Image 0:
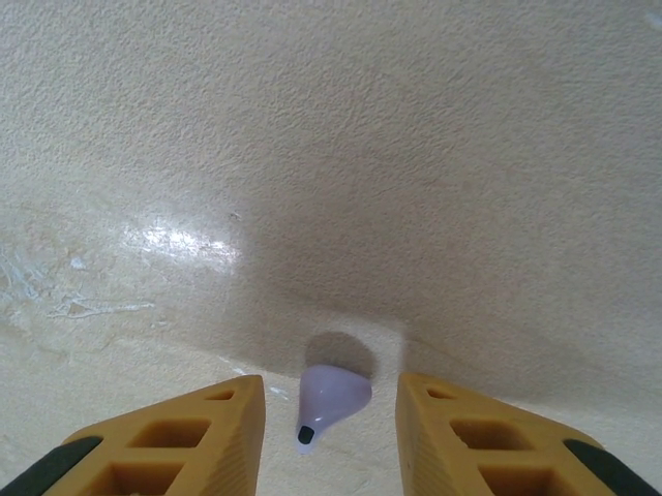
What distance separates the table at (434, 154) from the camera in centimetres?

7.3 cm

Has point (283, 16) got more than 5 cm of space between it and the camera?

Yes

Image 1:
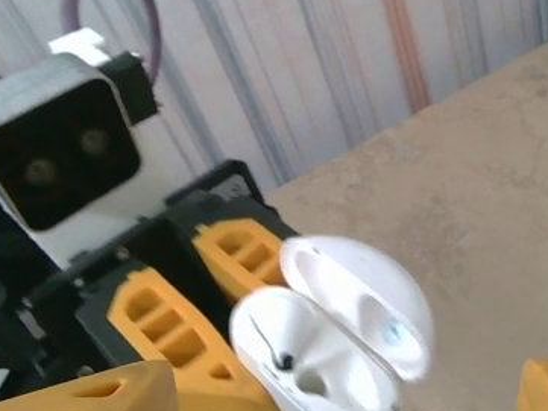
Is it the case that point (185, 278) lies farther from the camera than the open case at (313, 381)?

Yes

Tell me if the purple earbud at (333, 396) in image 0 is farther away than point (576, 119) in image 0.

Yes

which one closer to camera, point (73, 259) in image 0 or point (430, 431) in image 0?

Point (430, 431) in image 0

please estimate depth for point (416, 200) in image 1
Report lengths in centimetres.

65.6 cm

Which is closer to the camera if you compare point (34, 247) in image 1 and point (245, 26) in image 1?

Point (34, 247) in image 1

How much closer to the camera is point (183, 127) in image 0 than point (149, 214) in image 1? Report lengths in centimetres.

15.5 cm

